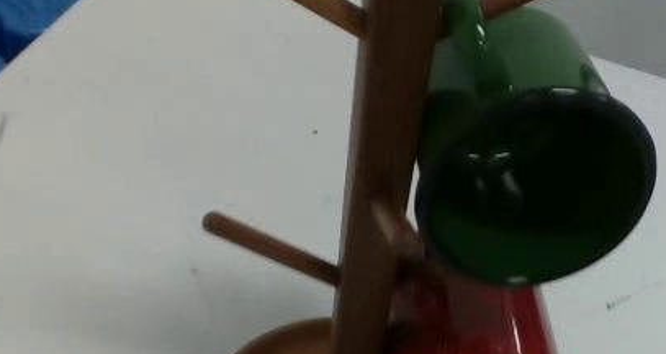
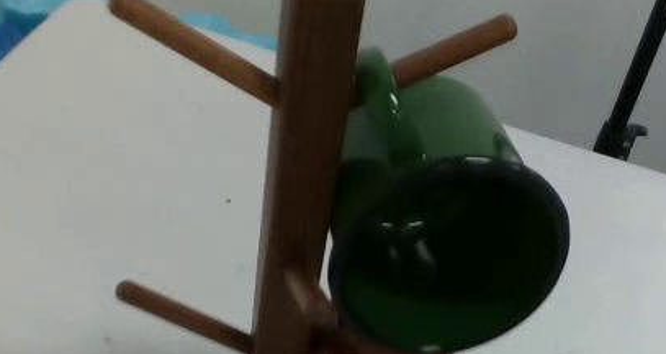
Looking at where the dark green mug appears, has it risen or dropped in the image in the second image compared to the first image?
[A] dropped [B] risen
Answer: [A]
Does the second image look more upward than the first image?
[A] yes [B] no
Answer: [A]
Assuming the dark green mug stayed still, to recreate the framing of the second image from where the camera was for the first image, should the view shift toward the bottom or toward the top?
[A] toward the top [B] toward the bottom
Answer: [A]
